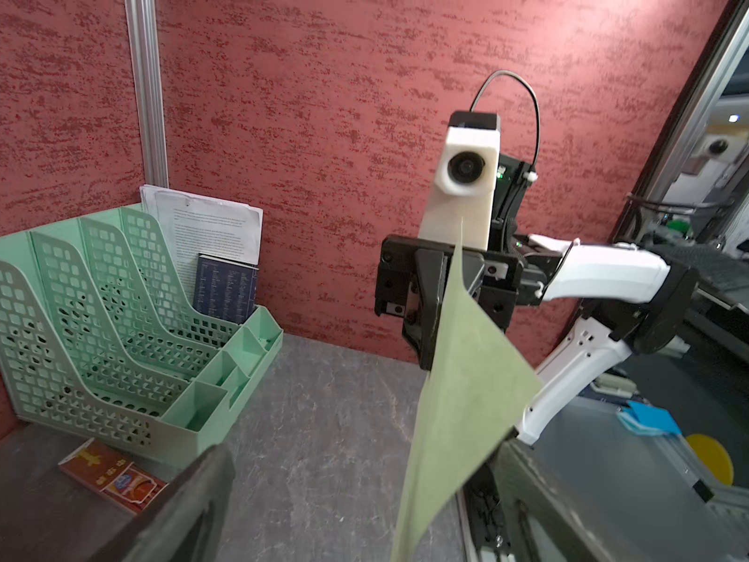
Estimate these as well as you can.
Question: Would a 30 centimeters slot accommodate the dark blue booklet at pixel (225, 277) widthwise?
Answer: yes

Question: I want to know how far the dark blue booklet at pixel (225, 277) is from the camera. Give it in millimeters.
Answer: about 693 millimeters

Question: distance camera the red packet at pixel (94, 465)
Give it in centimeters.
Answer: about 45.9 centimeters

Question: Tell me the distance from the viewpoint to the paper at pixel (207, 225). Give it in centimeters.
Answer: about 68.1 centimeters

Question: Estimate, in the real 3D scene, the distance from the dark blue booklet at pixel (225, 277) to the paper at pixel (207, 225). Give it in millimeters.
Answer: about 112 millimeters

